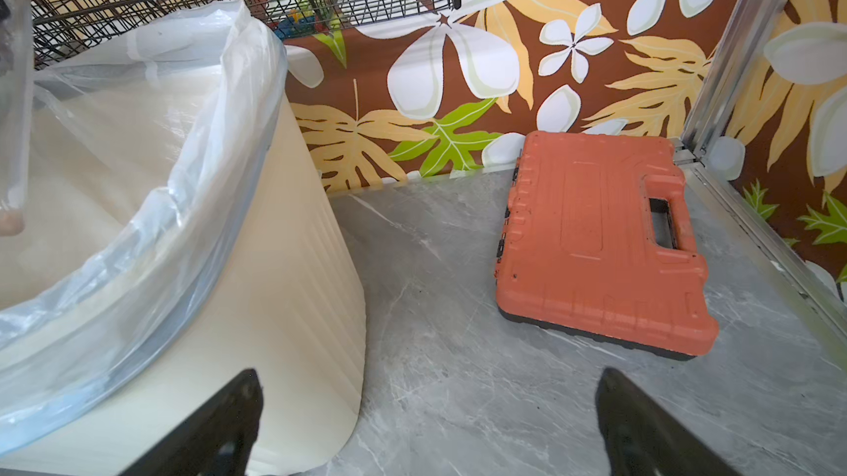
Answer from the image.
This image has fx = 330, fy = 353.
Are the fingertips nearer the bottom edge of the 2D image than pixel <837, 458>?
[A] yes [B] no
B
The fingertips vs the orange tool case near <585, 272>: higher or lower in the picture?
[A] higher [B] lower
B
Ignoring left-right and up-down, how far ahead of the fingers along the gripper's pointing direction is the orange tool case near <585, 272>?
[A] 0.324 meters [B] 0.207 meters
B
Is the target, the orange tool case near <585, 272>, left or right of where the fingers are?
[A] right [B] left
A
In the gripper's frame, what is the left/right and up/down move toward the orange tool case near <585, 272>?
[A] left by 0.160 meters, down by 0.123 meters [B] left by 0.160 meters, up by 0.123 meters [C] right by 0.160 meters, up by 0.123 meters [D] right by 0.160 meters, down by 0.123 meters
D
